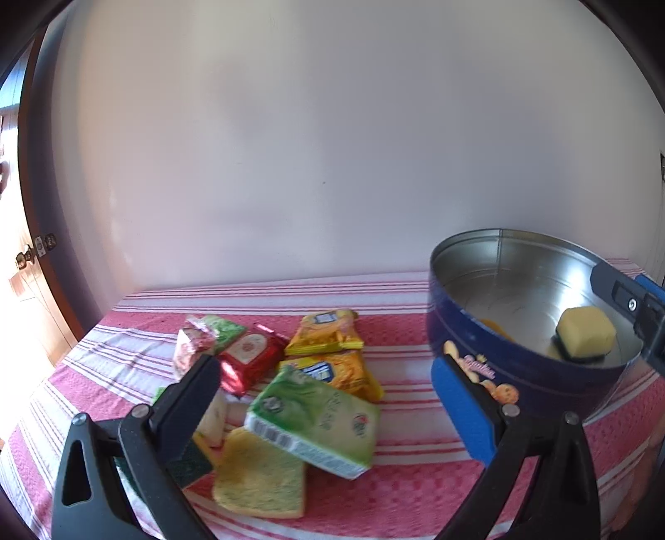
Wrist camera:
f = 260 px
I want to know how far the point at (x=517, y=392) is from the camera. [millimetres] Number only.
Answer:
121
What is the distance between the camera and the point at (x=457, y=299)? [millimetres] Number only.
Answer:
268
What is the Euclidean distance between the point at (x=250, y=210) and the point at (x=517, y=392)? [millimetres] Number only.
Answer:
378
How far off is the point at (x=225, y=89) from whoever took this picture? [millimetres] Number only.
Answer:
265
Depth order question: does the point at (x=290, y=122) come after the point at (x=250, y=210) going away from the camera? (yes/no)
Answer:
no
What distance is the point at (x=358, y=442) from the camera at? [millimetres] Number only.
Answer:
119
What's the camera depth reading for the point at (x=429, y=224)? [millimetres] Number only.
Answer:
327
